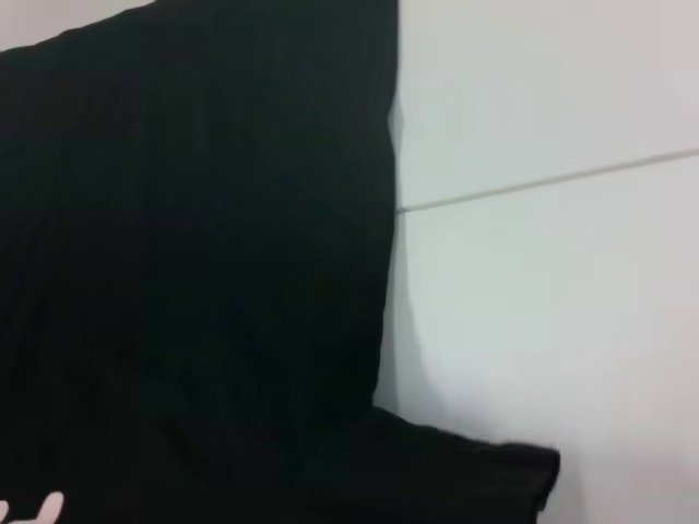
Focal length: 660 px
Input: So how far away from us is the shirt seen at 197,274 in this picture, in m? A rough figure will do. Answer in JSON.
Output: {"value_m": 0.41}
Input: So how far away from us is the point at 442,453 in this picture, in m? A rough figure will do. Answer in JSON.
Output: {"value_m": 0.29}
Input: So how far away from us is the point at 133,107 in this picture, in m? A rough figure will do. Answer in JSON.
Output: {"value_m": 0.55}
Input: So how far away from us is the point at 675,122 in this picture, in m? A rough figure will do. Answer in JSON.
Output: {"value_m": 0.35}
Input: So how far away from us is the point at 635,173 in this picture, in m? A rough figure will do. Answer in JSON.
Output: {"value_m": 0.34}
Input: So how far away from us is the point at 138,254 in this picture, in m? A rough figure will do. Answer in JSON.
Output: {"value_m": 0.44}
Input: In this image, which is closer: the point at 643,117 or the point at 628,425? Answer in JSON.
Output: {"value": "point at 628,425"}
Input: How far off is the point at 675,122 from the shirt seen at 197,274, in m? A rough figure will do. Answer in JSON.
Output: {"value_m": 0.29}
